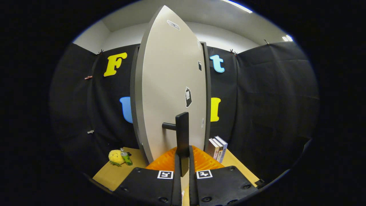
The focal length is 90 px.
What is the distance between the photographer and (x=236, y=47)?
1.052 meters

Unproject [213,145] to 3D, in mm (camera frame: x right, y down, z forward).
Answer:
(204, 330, 621)

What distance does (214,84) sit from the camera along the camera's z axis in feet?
3.529

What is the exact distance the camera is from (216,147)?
1.884ft

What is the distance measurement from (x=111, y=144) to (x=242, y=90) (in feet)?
5.936

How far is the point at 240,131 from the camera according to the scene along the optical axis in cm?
108.6

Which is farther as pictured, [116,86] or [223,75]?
[223,75]

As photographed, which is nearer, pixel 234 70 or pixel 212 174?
pixel 212 174

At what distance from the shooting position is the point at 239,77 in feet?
3.530

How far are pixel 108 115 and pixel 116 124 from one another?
0.133 metres

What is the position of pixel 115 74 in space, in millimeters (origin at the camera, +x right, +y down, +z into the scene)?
(-705, -368, 698)

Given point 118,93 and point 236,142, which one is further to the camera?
point 236,142

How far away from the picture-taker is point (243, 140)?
0.997m

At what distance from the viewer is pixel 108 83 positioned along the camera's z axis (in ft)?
2.275

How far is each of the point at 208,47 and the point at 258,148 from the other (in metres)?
1.583

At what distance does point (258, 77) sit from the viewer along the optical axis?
2.511 feet

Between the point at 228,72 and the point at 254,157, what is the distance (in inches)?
51.76

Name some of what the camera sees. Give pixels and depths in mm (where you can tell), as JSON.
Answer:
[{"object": "small green bottle", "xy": [126, 158], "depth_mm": 494}, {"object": "wooden tabletop", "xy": [114, 175]}]
